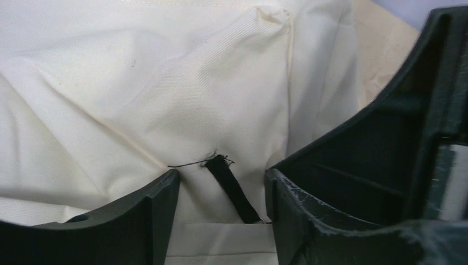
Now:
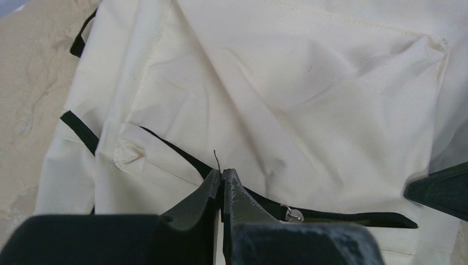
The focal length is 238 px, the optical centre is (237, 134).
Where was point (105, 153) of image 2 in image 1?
out of view
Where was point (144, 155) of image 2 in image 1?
out of view
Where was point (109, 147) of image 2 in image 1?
out of view
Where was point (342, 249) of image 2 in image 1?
on the gripper
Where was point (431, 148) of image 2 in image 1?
[285, 146]
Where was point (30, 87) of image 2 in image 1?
out of view
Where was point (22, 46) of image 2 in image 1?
out of view
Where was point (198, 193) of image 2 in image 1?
on the gripper
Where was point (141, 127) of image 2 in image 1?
out of view
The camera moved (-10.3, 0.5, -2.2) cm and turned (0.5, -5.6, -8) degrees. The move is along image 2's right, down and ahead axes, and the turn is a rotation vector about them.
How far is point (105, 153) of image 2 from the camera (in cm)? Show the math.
In image 1: out of view, so can't triangulate
Depth ≈ 18.4 cm
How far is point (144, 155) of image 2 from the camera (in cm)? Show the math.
In image 1: out of view, so can't triangulate
Depth ≈ 18.3 cm
